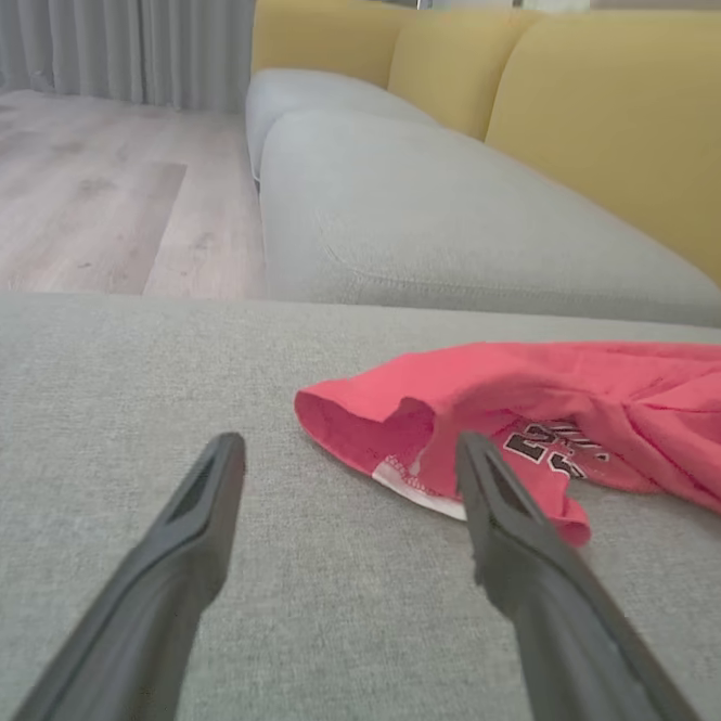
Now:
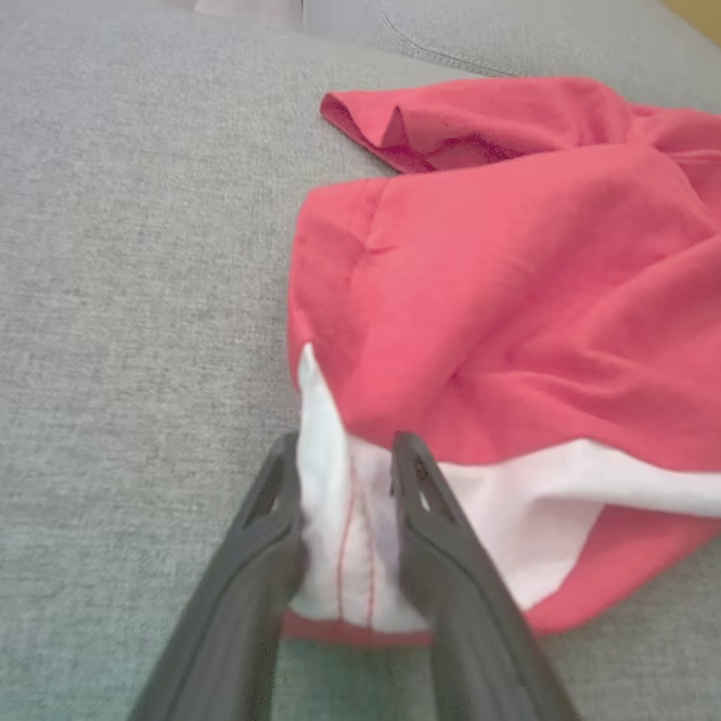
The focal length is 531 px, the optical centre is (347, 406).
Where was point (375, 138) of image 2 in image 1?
[324, 440]
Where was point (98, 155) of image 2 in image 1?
[94, 506]
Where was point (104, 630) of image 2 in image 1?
out of view
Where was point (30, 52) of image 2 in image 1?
[32, 395]
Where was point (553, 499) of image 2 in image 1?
out of view
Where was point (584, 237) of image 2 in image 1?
hidden
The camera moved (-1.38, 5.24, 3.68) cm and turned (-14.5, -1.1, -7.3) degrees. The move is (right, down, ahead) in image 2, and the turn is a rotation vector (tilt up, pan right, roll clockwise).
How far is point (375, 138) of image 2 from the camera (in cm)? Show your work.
In image 1: (324, 440)
Lens distortion: small
Corrected for the turn = (324, 440) rotated by (14.5, 1.1, 7.3) degrees = (338, 302)
Parallax in y = 302 - 138 = 164 px
Pixels from centre = 302 - 406 = -104 px
Depth = (focal length × move down - pixels from centre × move ahead) / parallax = (531 × 5.24 - (-104) × 3.68) / 164 = (2782.44 - (-382.72)) / 164 = 3165.16 / 164 = 19.3 cm
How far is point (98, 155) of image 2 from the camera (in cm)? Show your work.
In image 1: (94, 506)
Lens distortion: small
Corrected for the turn = (94, 506) rotated by (14.5, 1.1, 7.3) degrees = (106, 339)
Parallax in y = 339 - 155 = 184 px
Pixels from centre = 339 - 406 = -67 px
Depth = (focal length × move down - pixels from centre × move ahead) / parallax = (531 × 5.24 - (-67) × 3.68) / 184 = (2782.44 - (-246.56)) / 184 = 3029 / 184 = 16.5 cm
